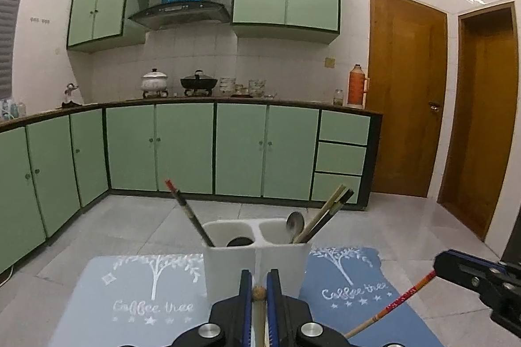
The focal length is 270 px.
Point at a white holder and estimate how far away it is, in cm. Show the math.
Pixel: (272, 250)
Opposite edges: (204, 262), (307, 258)
Apparent size = √((307 - 204)² + (262 - 258)²) = 103 px
Actual size ≈ 14.0 cm
Distance = focal length × actual size / apparent size = 270 × 14.0 / 103 = 36.7 cm
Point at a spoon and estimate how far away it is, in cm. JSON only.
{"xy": [294, 223], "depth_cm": 40.7}
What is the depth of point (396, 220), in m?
1.950
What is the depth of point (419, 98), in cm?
215.5
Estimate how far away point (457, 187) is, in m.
2.253
